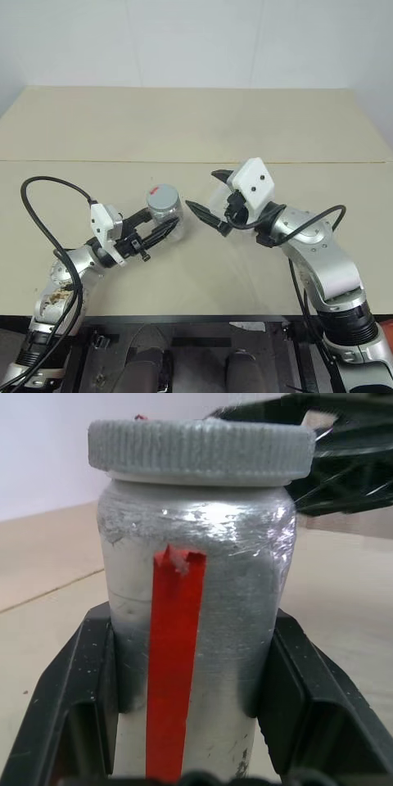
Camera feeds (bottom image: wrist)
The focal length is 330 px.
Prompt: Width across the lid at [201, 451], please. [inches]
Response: 0.4 in

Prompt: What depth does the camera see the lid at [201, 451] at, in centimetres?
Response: 5.5 cm

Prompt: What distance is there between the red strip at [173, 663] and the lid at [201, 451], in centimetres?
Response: 3.9 cm

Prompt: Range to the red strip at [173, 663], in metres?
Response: 0.062 m

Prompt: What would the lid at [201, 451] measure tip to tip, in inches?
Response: 1.8 in

